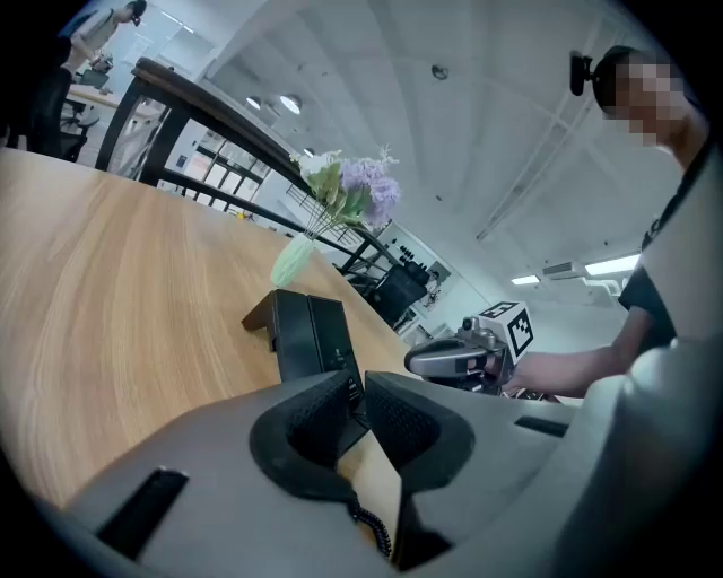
Operator: Let me know the depth of the point at (x=444, y=279).
Robot: about 5.02 m
Operator: am i right that the point at (x=292, y=257) is further from camera than the point at (x=308, y=140)
Reply YES or NO.
Robot: NO
Operator: Which is at less depth: the point at (x=461, y=213) or the point at (x=316, y=176)?
Robot: the point at (x=316, y=176)
